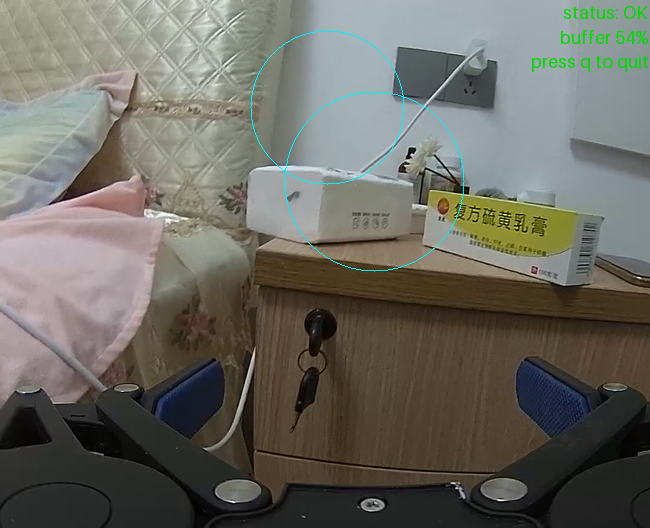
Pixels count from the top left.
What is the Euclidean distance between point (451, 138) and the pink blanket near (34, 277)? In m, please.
0.633 m.

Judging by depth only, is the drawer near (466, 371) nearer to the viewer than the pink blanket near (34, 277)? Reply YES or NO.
NO.

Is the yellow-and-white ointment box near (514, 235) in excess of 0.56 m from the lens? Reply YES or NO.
NO.

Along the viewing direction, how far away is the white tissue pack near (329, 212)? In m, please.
0.340 m.

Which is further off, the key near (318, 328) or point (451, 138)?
Point (451, 138).

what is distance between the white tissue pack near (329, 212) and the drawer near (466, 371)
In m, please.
0.155 m.

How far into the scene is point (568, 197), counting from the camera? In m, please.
0.689 m.

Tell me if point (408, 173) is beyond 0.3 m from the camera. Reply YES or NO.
YES.

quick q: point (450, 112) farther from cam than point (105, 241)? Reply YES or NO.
YES.

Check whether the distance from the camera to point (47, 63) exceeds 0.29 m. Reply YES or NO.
YES.

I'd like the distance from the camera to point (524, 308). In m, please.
0.291 m.

